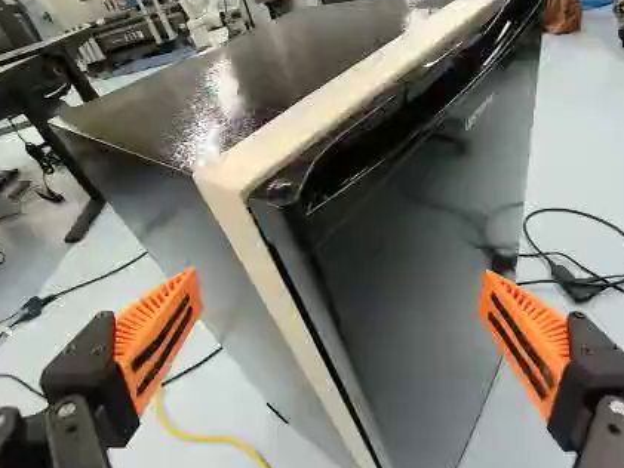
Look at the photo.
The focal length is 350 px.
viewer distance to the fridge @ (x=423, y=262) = 31.6 cm
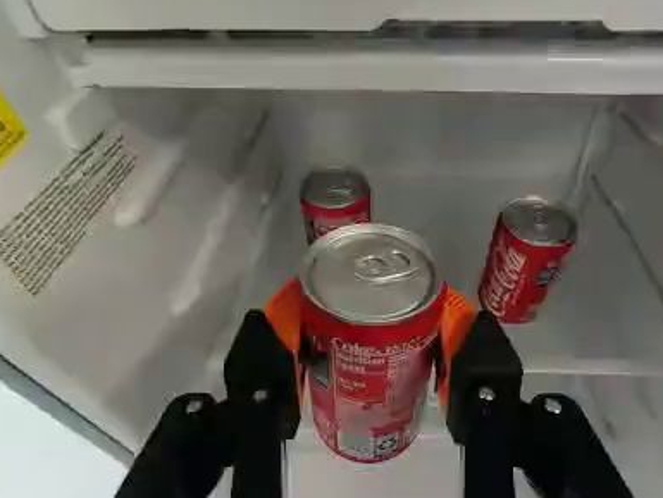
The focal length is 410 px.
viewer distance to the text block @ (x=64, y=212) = 19.3 cm
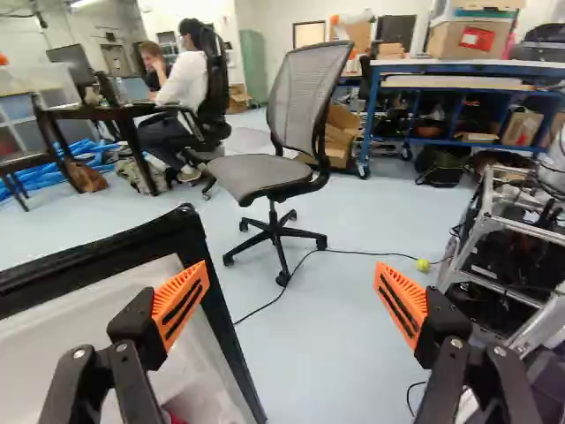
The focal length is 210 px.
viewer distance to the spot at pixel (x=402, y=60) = 169.8 cm
